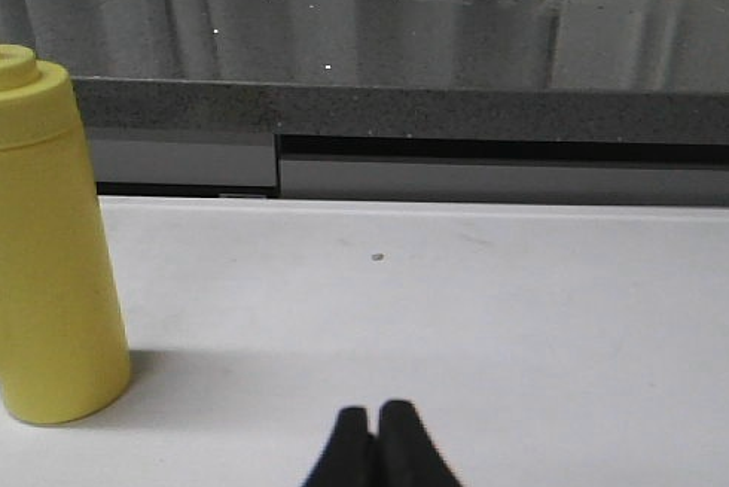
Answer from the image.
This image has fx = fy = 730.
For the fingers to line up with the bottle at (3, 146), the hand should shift 5.9in to the left.
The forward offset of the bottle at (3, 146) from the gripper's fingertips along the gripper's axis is 7.4in.
